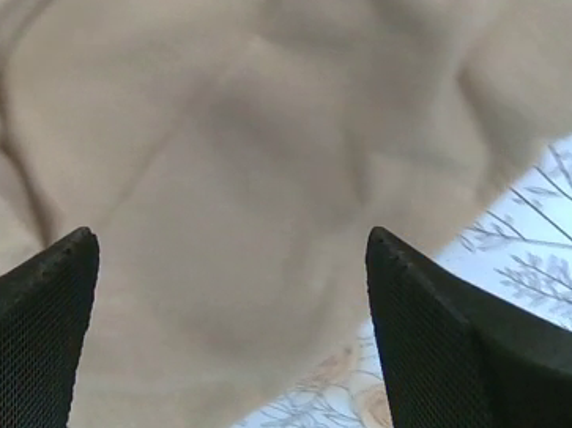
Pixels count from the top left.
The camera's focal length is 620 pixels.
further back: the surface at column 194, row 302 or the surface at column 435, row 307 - The surface at column 194, row 302
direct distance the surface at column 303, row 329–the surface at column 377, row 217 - 0.052m
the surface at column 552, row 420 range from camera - 0.064m
